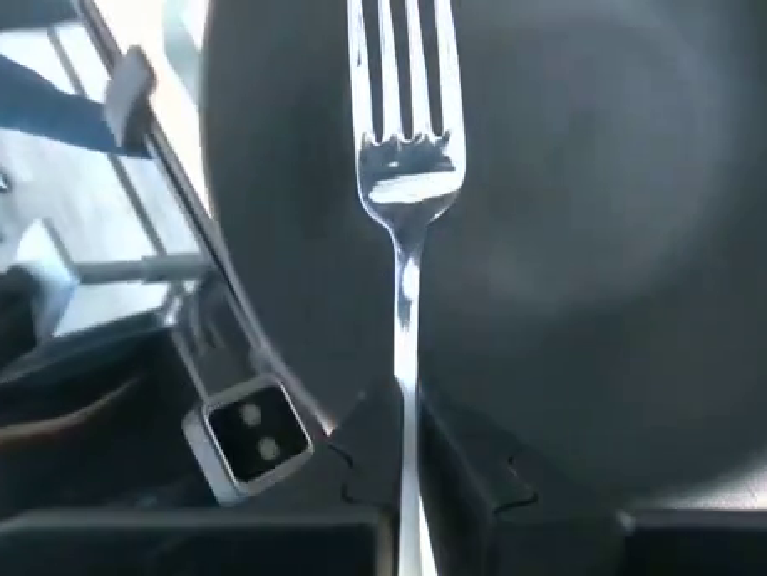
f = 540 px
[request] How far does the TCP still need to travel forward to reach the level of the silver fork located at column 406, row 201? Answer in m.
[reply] 0.015
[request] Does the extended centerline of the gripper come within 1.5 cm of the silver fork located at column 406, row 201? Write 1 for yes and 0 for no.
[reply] 0
